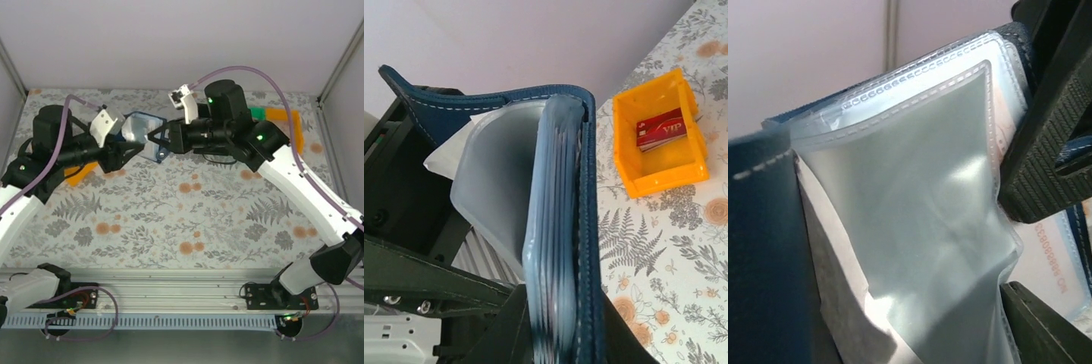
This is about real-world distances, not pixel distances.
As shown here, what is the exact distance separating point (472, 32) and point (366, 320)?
0.460 metres

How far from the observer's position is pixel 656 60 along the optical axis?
662 millimetres

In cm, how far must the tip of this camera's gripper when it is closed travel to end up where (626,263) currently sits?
41.9

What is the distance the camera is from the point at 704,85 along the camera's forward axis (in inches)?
21.80

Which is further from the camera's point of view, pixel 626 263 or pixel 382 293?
pixel 626 263

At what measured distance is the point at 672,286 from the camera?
1.409ft

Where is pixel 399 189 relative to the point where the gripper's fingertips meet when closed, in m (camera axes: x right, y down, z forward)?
(-0.070, -0.032, 0.050)

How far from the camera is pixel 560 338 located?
6.6 cm

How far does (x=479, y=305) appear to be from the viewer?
0.127 m

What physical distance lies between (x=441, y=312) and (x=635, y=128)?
1.652ft

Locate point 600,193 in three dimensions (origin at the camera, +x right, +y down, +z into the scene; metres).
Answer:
(0.098, 0.020, 0.586)

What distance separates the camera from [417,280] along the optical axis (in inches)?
4.70

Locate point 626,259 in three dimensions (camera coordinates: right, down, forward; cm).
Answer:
(12.3, 11.8, 49.0)

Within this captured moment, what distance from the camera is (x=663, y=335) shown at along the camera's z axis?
0.408 metres

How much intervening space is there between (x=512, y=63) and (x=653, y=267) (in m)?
0.433

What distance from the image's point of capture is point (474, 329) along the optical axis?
17.73 inches

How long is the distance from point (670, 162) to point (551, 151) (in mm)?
486

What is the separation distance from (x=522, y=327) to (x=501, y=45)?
593mm

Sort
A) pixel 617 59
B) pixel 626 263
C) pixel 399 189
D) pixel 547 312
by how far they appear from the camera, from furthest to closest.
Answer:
pixel 617 59 > pixel 626 263 > pixel 399 189 > pixel 547 312

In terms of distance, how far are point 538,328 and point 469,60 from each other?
0.580m

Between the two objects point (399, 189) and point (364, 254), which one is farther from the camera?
point (399, 189)

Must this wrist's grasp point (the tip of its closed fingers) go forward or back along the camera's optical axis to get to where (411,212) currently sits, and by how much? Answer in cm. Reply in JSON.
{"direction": "forward", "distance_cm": 5.9}

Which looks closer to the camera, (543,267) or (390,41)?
(543,267)

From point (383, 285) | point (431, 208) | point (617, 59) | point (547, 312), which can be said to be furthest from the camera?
point (617, 59)

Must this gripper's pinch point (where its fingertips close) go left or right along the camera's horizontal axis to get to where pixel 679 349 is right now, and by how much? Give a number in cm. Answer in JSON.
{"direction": "right", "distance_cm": 15.9}

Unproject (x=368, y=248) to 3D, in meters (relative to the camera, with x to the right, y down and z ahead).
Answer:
(-0.066, 0.025, 0.122)

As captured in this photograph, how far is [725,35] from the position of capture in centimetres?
57.8
